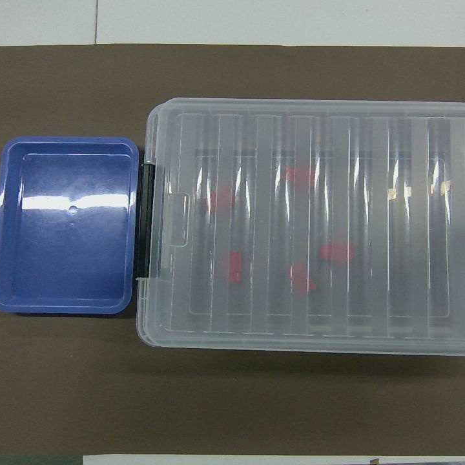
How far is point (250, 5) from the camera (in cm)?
91.7
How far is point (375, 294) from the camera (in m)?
0.672
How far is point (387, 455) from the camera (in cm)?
81.3
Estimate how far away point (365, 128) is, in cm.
70.4
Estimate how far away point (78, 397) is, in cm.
81.5
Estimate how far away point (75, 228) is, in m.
0.851
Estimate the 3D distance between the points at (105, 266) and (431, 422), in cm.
67.5
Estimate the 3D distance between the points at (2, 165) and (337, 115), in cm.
63.9
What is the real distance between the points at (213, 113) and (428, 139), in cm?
34.0
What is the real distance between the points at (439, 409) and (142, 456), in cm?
55.4
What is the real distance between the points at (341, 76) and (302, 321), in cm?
50.9
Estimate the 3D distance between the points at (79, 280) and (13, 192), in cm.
21.5
